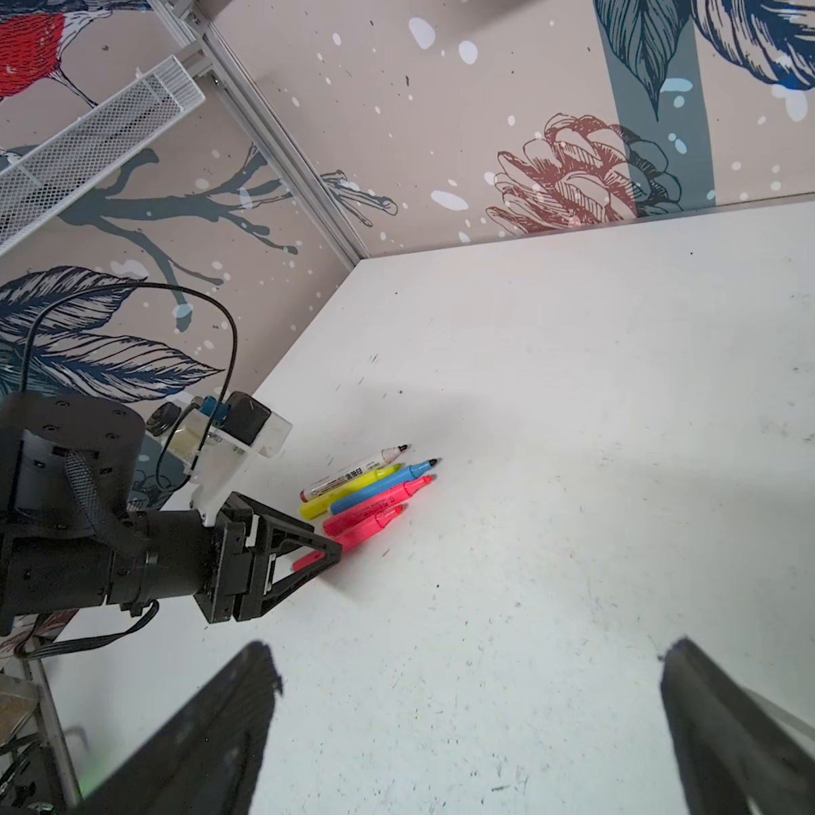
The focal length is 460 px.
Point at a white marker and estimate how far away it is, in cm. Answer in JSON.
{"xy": [374, 462], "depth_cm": 47.1}
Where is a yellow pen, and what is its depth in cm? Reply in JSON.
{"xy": [316, 504], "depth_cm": 47.0}
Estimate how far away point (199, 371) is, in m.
0.73
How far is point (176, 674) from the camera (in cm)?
43.7
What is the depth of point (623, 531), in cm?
31.7
